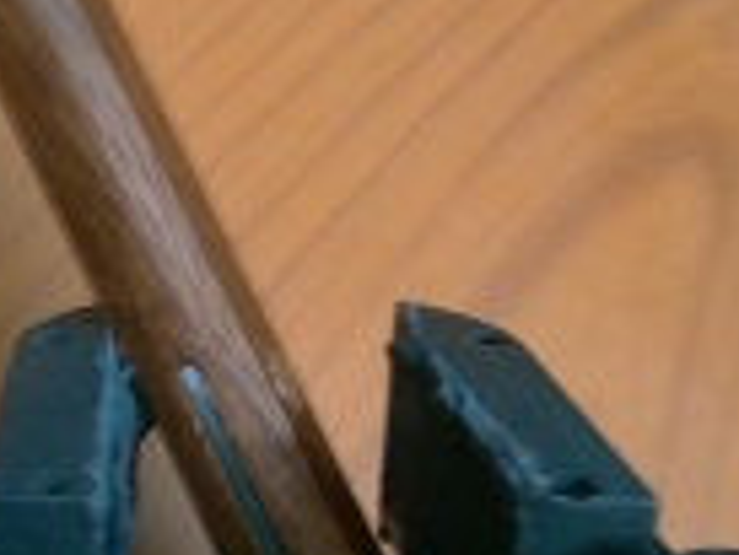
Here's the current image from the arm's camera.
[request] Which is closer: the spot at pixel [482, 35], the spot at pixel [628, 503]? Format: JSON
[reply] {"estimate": "spot at pixel [628, 503]"}
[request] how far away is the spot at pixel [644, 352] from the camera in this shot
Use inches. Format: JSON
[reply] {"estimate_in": 6.8}
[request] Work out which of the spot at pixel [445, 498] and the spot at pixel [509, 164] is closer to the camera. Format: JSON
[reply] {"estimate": "spot at pixel [445, 498]"}
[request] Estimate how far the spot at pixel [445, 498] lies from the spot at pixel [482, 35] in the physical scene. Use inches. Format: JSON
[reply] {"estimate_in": 4.7}
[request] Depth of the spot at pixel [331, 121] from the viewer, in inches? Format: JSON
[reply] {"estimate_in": 6.4}
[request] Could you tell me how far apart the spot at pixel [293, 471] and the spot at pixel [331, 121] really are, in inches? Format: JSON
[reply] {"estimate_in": 3.3}
